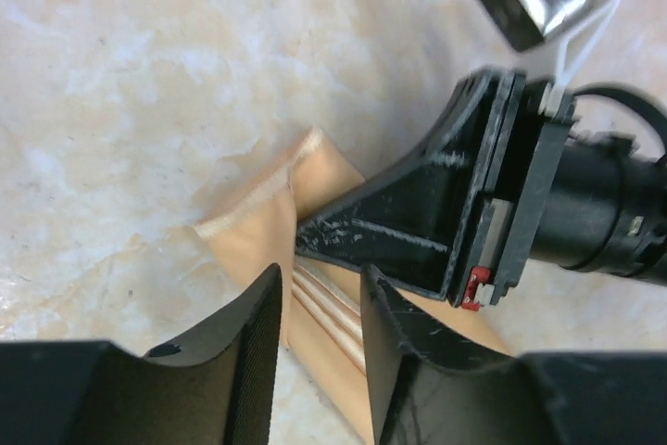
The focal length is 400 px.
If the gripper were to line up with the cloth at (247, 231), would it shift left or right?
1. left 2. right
1

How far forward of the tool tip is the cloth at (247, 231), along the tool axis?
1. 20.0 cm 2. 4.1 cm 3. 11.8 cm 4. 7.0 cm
2

